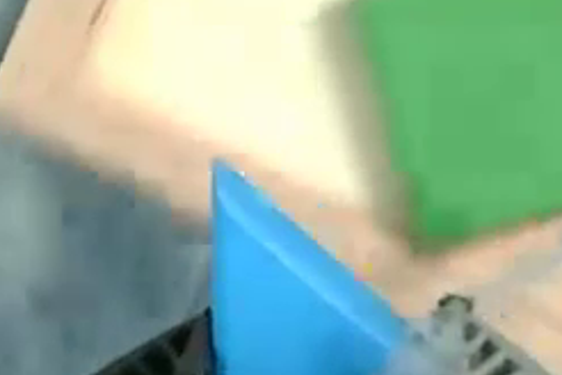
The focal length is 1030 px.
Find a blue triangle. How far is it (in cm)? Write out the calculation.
Position in the image: (309, 337)
Edges: (215, 347), (398, 347)
Apparent size = 398 − 215 = 183 px
Actual size ≈ 2.1 cm
Distance from the camera = focal length × actual size / apparent size = 1030 × 2.1 / 183 = 11.8 cm
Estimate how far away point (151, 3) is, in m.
0.140
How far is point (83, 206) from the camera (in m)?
0.155
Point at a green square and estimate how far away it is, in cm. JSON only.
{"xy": [517, 58], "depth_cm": 13.0}
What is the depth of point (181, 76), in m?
0.144
